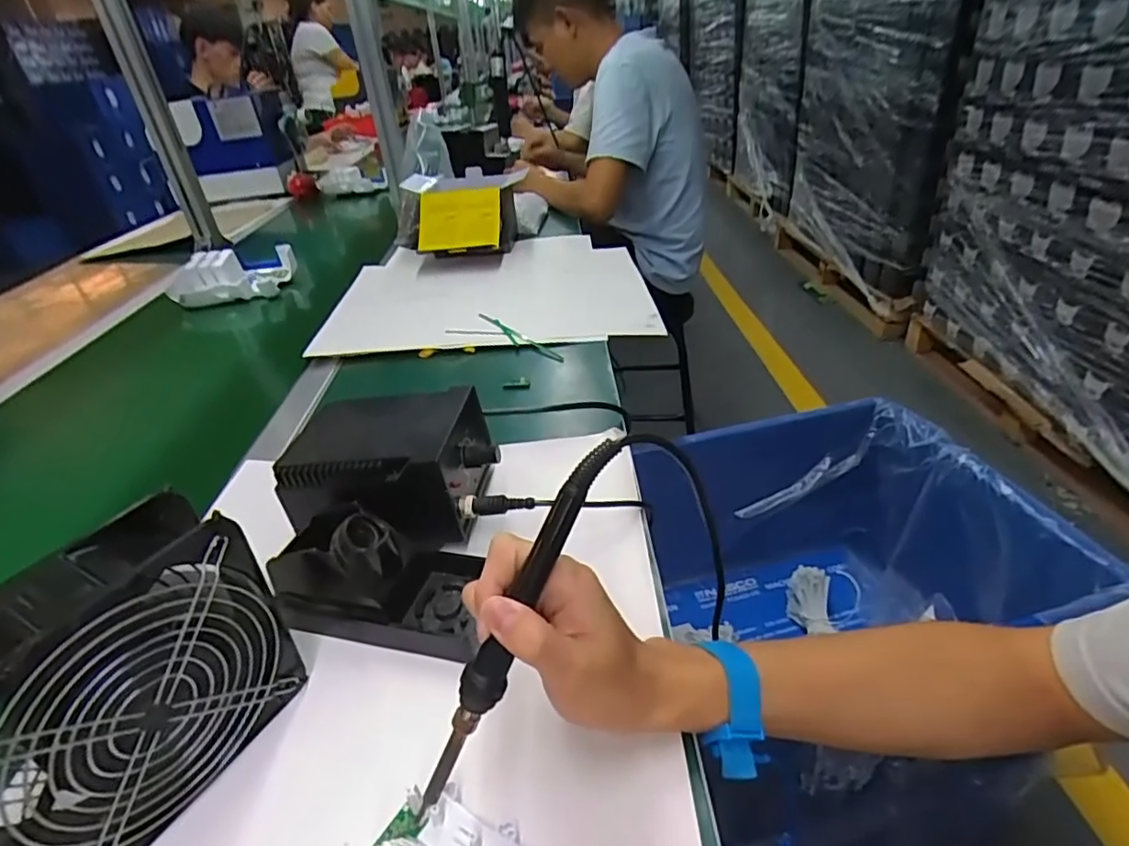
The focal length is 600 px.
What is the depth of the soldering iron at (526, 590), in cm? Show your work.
Opposite edges: (605, 440), (417, 816)
Actual span across the view ≈ 20.2 cm
Span in the image = √((605 - 417)² + (816 - 440)²) = 420 px
Depth = focal length × actual span / span in the image = 600 × 20.2 / 420 = 28.9 cm
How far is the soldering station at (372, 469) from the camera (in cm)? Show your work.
Opposite edges: (276, 459), (499, 459)
Actual span across the view ≈ 18.9 cm
Span in the image = 499 - 276 = 223 px
Depth = focal length × actual span / span in the image = 600 × 18.9 / 223 = 50.9 cm
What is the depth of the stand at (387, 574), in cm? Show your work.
Opposite edges: (268, 575), (471, 616)
Actual span across the view ≈ 14.7 cm
Span in the image = √((471 - 268)² + (616 - 575)²) = 207 px
Depth = focal length × actual span / span in the image = 600 × 14.7 / 207 = 42.6 cm
